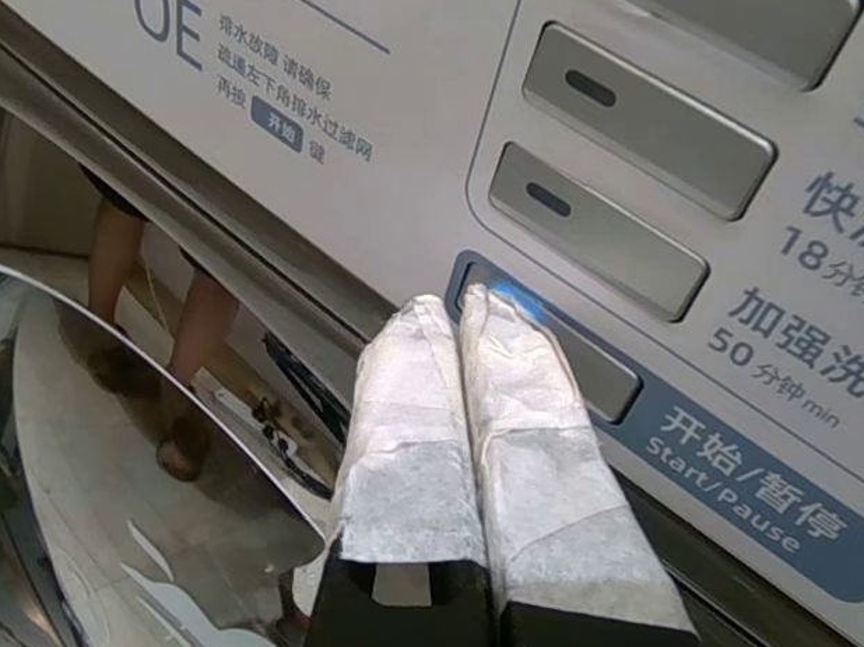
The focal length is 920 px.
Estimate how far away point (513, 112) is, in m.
0.11
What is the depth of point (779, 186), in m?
0.10
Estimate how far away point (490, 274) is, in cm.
12.6
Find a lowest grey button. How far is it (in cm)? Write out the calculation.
Position in the image: (550, 203)
Edge pixels: (498, 168), (692, 295)
Apparent size = sqrt((692 - 498)^2 + (295 - 168)^2) = 232 px
Physical size: about 2.9 cm
Distance from the camera = focal length * physical size / apparent size = 920 * 2.9 / 232 = 11.5 cm
